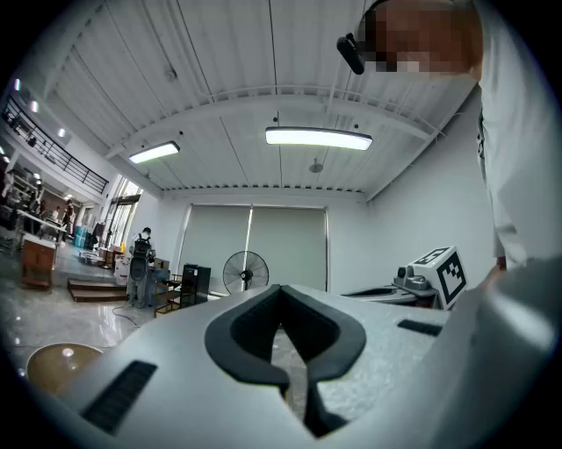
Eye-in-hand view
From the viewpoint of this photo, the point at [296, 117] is one hundred forty centimetres away.
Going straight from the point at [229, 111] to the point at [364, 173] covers two hundred forty-eight centimetres.
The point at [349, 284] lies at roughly two hundred thirty-four centimetres from the camera.
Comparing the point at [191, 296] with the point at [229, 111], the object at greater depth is the point at [191, 296].
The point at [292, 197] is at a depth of three hundred one centimetres.
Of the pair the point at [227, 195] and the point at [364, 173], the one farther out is the point at [227, 195].
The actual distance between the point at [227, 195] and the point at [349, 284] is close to three hundred thirty-five centimetres.
